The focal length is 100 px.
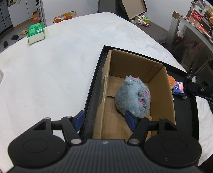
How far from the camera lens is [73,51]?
13.67 inches

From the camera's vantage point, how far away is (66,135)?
65mm

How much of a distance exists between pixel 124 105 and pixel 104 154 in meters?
0.157

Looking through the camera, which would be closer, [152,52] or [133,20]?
[152,52]

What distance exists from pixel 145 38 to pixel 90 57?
33.0 cm

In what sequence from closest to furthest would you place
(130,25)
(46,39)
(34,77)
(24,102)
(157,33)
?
(24,102), (34,77), (46,39), (130,25), (157,33)

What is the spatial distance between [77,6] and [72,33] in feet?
3.857

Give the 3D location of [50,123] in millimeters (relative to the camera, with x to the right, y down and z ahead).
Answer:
(-51, 32, 78)

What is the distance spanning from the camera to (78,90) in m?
0.265

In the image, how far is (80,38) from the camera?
393mm

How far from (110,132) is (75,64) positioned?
0.768 feet

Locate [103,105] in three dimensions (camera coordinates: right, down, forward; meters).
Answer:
(-0.001, 0.026, 0.148)

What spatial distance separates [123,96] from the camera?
206 millimetres

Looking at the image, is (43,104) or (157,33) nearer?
(43,104)

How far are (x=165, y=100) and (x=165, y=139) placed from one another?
173mm

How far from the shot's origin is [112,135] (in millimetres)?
210

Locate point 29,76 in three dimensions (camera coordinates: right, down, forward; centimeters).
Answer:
(-26.6, -4.5, 27.5)

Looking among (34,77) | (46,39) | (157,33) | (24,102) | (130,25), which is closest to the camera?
(24,102)

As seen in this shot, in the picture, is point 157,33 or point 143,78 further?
point 157,33

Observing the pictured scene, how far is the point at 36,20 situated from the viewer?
1209 mm

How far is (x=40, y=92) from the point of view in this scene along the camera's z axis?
0.249 metres

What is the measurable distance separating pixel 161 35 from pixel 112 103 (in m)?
0.703

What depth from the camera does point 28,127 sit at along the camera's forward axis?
0.634 ft
